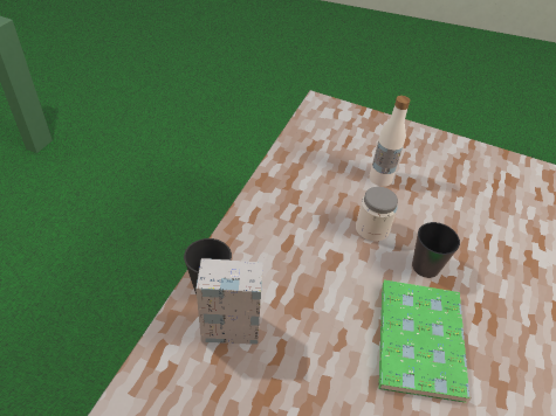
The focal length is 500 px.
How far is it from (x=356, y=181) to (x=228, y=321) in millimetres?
544

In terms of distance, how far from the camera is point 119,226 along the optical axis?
190.6cm

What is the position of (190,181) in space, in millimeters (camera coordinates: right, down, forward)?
(-352, -105, 2099)

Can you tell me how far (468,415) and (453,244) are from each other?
0.342 m

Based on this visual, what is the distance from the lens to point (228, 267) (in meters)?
0.828

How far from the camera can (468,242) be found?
112.6 cm

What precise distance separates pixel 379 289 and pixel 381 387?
0.719 feet

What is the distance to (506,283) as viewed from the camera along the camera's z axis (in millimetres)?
1047

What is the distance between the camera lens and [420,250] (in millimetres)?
998

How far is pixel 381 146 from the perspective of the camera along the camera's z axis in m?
1.174

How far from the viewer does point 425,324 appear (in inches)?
36.95

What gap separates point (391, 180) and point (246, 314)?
576 mm

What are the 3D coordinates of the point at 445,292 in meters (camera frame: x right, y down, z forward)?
(0.341, 0.173, 0.995)

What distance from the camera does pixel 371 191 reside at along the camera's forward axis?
42.26 inches

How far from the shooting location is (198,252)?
0.962 metres

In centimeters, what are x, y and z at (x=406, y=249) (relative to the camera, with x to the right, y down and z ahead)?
(28.6, 9.2, 109.9)

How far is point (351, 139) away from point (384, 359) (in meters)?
0.669

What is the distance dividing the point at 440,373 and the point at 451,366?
0.089ft
